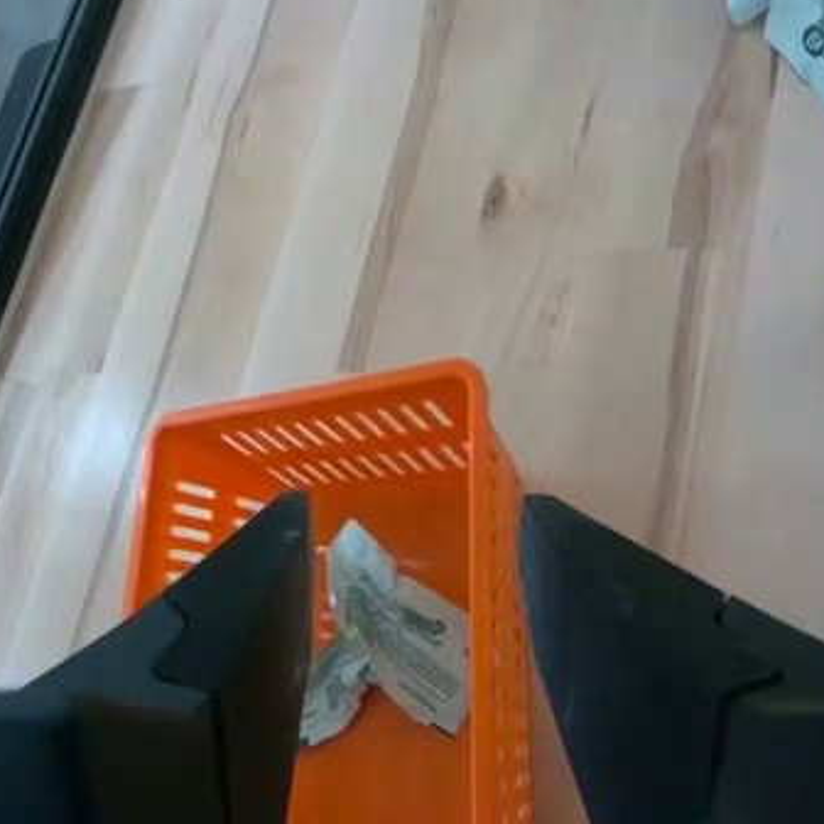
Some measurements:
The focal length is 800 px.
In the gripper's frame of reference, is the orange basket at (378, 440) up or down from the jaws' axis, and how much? 1.5 inches down
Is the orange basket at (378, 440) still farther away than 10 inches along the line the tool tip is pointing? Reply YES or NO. NO
